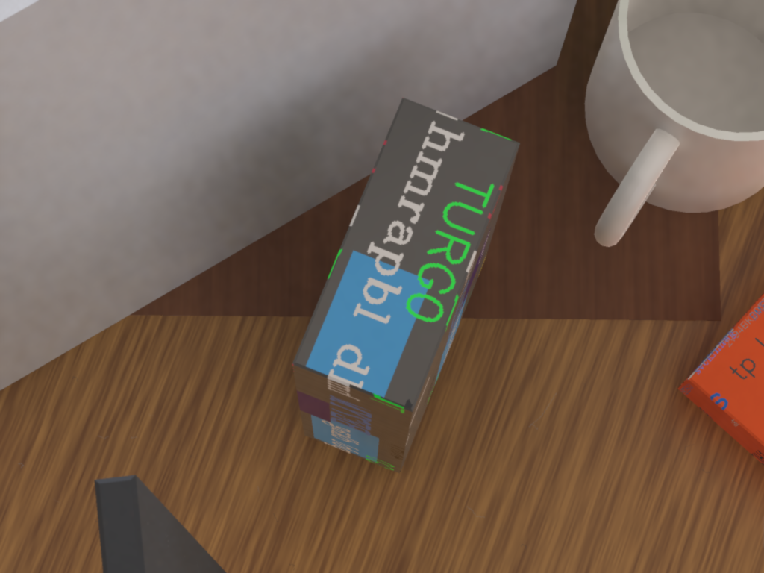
extra camera distance the mug located at 695,81 compared to the box located at 401,283 (cm) = 18.7
extra camera distance pixel 521,410 compared to pixel 41,192 (cm) = 19.8
extra camera distance pixel 755,418 compared to pixel 373,7 (cm) = 15.4
extra camera distance pixel 433,182 compared to pixel 145,48 (cm) = 10.0
camera-to-pixel 309,424 distance (cm) = 75.7
the box located at 401,283–pixel 145,48 distance (cm) = 13.0
